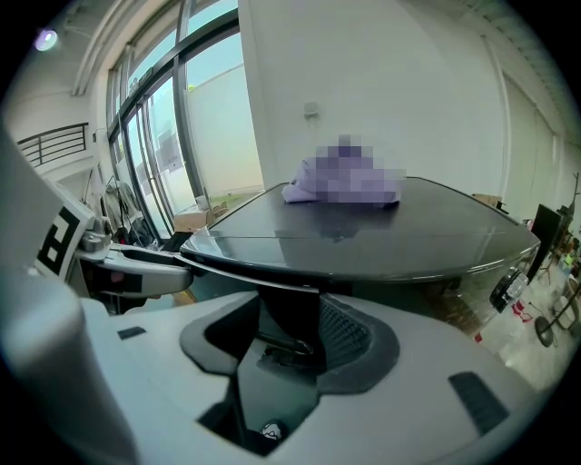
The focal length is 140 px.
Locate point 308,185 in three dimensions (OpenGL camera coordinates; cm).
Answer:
(3.4, 8.0, -25.5)

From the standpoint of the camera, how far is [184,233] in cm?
99.8

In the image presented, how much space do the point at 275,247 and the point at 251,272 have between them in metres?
0.030

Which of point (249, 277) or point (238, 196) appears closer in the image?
point (249, 277)

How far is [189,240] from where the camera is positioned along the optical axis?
0.153 m

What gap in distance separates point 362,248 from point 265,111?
37.59 inches

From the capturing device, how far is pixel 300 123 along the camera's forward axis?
0.697 m

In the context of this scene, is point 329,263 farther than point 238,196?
No

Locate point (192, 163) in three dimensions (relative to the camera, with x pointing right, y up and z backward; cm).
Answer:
(-106.6, 68.7, -121.6)

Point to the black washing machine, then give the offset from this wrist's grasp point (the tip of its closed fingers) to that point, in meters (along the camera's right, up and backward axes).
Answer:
[381,241], offset (0.091, 0.040, -0.006)

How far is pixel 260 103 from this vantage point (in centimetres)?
65.7

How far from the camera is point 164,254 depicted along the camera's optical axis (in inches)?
6.31

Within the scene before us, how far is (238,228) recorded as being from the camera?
0.160m

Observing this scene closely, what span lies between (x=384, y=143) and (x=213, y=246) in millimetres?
971

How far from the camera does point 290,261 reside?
0.111 meters

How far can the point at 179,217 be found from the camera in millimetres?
1049

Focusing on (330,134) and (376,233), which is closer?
(376,233)

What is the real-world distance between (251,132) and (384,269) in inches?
51.42
